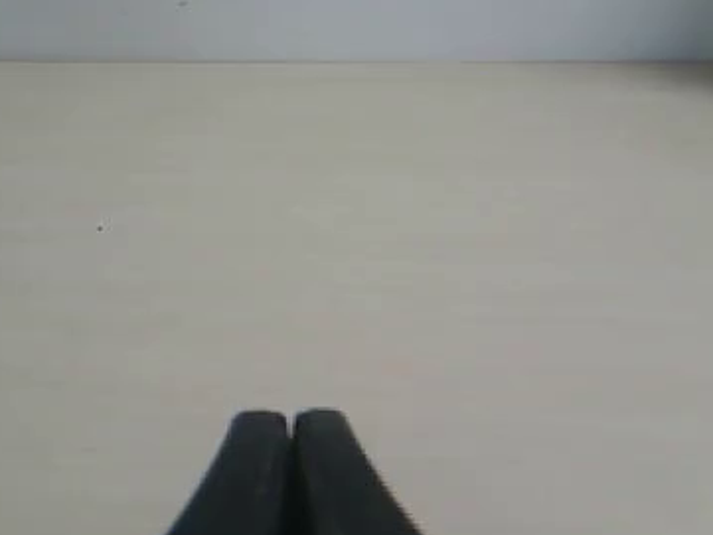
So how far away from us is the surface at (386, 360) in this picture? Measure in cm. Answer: 41.7 cm
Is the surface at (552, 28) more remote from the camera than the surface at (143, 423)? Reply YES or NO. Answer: YES
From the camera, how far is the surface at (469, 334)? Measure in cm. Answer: 43.2 cm
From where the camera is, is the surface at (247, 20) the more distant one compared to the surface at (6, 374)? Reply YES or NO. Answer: YES
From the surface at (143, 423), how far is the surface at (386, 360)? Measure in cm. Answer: 10.5 cm
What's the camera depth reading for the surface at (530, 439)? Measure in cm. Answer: 38.2 cm
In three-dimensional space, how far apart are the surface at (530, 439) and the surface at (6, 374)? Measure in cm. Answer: 21.4 cm
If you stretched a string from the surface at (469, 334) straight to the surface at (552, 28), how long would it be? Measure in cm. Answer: 30.7 cm
